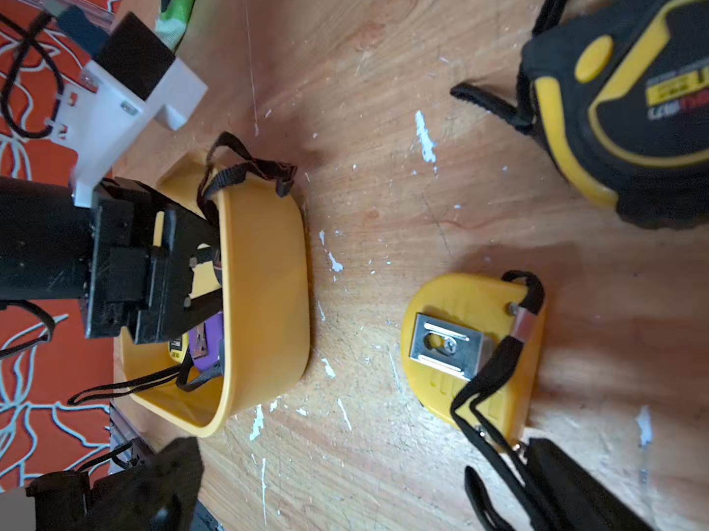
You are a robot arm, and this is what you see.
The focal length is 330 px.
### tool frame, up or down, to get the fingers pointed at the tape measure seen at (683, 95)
Go up.

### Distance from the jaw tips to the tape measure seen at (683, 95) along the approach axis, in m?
Roughly 0.027 metres.

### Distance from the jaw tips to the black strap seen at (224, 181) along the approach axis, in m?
Roughly 0.118 metres.

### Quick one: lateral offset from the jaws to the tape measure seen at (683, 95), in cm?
Roughly 7.6 centimetres to the right.

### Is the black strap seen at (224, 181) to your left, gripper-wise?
yep

